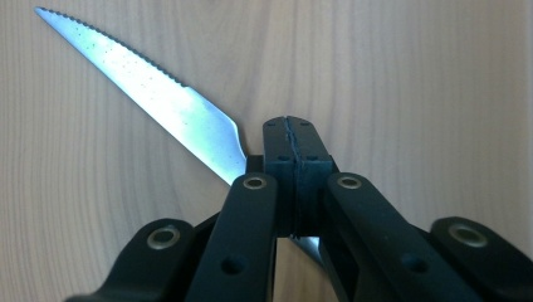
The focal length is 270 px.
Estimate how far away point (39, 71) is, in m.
0.12
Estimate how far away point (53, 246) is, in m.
0.12
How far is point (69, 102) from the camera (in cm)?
11.6
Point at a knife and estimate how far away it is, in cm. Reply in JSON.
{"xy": [165, 103], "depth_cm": 11.4}
